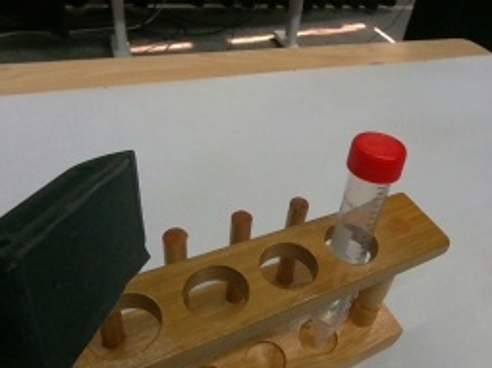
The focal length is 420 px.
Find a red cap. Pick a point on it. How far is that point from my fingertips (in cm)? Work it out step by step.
Where the fingertips would meet: at (341, 180), depth ≈ 11.4 cm
Red cap: at (377, 157), depth ≈ 14.9 cm
Ahead = object depth - fingertip depth = 14.9 - 11.4 = 3.5 cm
Right of the fingertips ≈ 1.6 cm
Down from the fingertips ≈ -0.6 cm
Distance = √(ahead² + right² + down²) = √(3.5² + 1.6² + (-0.6)²) = 3.9 cm
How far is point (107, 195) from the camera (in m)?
0.072
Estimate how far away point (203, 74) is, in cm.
47.4
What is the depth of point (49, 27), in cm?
149.7
